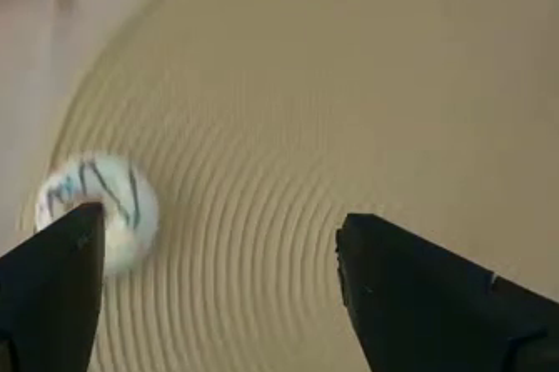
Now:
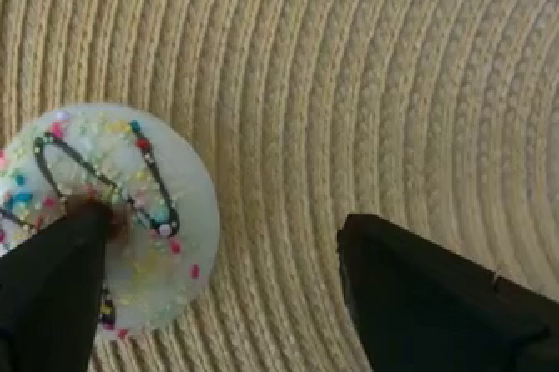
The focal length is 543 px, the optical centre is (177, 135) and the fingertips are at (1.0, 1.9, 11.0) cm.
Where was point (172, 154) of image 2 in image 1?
[144, 187]
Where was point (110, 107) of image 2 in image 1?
[120, 158]
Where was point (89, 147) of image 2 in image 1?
[106, 173]
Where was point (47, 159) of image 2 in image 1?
[84, 174]
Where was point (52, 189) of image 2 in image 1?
[84, 190]
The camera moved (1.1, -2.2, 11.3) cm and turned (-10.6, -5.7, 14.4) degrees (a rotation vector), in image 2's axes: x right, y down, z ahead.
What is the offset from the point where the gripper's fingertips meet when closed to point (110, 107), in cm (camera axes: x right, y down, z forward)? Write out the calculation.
Match in image 1: (120, 158)
Lens distortion: small
Corrected for the turn = (120, 158) rotated by (10.6, 5.7, -14.4) degrees = (168, 65)
Disparity in x = 168 − 110 = 58 px
Pixels from centre = 168 − 177 = -9 px
Depth = (focal length × move right − pixels from centre × move ahead) / disparity = (543 × 1.1 − (-9) × 11.3) / 58 = (597.3 − (-101.7)) / 58 = 699 / 58 = 12.1 cm
Right of the camera = (x − centre x) × depth / focal length = (110 − 177) × 12.1 / 543 = -1.5 cm
Down from the camera = (y − centre y) × depth / focal length = (107 − 135) × 12.1 / 543 = -0.6 cm
From the fingertips = (right, down, depth) − fingertips = (-1.5, -0.6, 12.1) − (1.0, 1.9, 11.0) = (-2.5, -2.5, 1.1) cm
Between the fingers? no
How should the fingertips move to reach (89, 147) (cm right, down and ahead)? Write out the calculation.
Match in image 1: (106, 173)
Lens distortion: small
Corrected for the turn = (106, 173) rotated by (10.6, 5.7, -14.4) degrees = (159, 83)
Disparity in x = 159 − 89 = 70 px
Pixels from centre = 159 − 177 = -18 px
Depth = (focal length × move right − pixels from centre × move ahead) / disparity = (543 × 1.1 − (-18) × 11.3) / 70 = (597.3 − (-203.4)) / 70 = 800.7 / 70 = 11.4 cm
Right of the camera = (x − centre x) × depth / focal length = (89 − 177) × 11.4 / 543 = -1.8 cm
Down from the camera = (y − centre y) × depth / focal length = (147 − 135) × 11.4 / 543 = 0.3 cm
From the fingertips = (right, down, depth) − fingertips = (-1.8, 0.3, 11.4) − (1.0, 1.9, 11.0) = (-2.8, -1.6, 0.4) cm
Between the fingers? maybe
